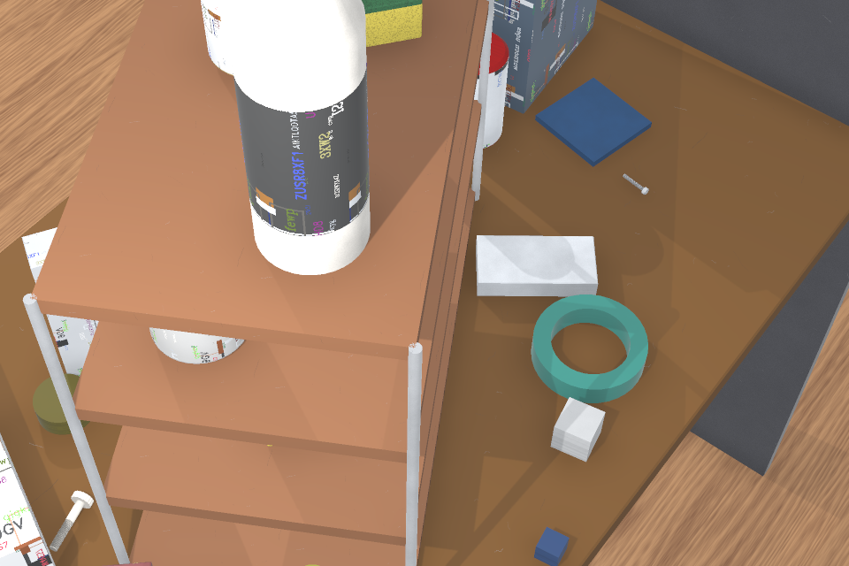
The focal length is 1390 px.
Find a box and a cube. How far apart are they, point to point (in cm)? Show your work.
Box: at (535, 265), depth ≈ 137.9 cm
Cube: at (577, 429), depth ≈ 125.3 cm
Offset across the image ≈ 15.2 cm
Depth offset = 137.9 − 125.3 = 12.6 cm
Straight-line distance = √(offset across the image² + depth offset²) = √(15.2² + 12.6²) = 19.7 cm
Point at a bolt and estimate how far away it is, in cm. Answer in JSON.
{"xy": [71, 518], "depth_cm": 121.6}
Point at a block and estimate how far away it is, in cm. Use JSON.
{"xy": [551, 547], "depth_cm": 119.8}
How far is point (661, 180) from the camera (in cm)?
147.8
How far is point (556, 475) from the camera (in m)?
1.265
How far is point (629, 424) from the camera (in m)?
1.298
